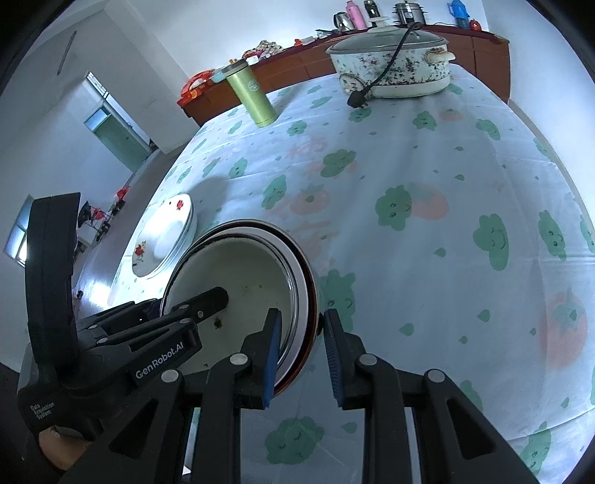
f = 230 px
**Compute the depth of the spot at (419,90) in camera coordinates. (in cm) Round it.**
32 centimeters

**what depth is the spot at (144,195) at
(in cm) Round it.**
317 centimeters

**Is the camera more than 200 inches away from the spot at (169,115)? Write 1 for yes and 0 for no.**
0

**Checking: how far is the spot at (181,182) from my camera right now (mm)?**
536 millimeters

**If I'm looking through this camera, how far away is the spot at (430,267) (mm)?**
198 millimeters

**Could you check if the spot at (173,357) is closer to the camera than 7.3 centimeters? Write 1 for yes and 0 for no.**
0

